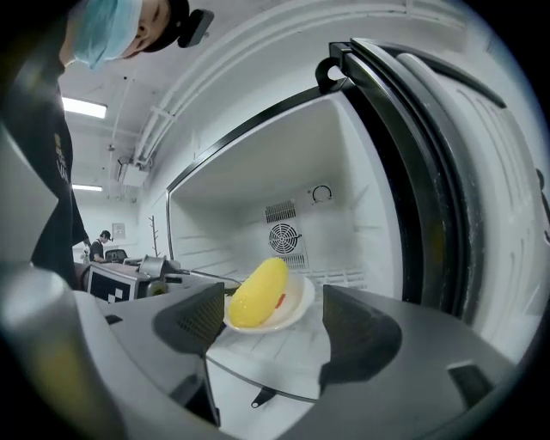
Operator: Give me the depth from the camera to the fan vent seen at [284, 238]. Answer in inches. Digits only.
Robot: 13.3
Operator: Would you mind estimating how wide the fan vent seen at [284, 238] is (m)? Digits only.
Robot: 0.079
